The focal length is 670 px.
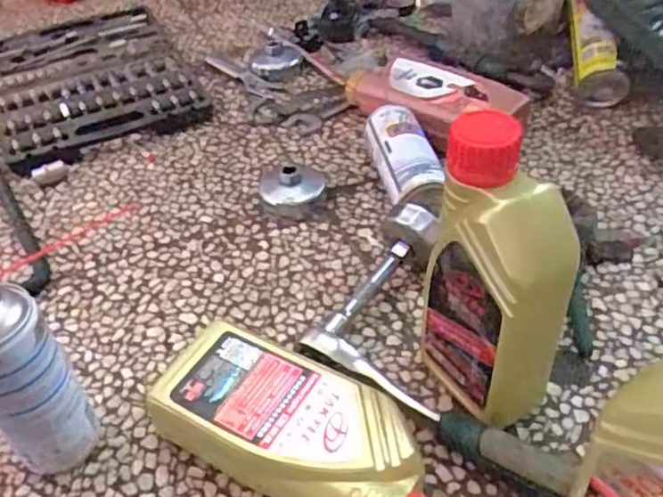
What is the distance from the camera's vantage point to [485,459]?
1.672ft

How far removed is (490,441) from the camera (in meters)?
0.50

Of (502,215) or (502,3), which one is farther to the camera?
(502,3)

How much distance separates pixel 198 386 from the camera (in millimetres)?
516

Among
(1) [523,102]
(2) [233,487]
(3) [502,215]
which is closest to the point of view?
(3) [502,215]

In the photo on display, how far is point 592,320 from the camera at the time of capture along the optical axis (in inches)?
24.44

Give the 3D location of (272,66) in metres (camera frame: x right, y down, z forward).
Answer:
(-0.083, -0.256, 0.944)

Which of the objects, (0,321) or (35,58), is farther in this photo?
(35,58)

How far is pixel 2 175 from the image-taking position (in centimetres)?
81.9

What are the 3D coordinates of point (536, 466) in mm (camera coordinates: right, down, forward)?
(148, 157, 485)

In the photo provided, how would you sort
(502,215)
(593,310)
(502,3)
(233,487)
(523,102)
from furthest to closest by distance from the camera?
(502,3) → (523,102) → (593,310) → (233,487) → (502,215)

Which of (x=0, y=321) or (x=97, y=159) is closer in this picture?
(x=0, y=321)

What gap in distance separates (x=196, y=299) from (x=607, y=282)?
40.4 centimetres

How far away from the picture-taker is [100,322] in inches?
25.52

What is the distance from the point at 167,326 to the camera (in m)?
0.64

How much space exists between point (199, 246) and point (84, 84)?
0.37 m

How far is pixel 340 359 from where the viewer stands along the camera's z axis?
0.57 m

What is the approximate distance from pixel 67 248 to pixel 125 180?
0.12 meters

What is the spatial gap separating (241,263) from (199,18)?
1.932 feet

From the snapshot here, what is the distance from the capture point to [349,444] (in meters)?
0.47

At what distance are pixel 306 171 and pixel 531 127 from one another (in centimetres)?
30.4

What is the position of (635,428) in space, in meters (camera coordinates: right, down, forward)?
(0.156, 0.092, 0.345)

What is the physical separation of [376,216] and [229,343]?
270 millimetres
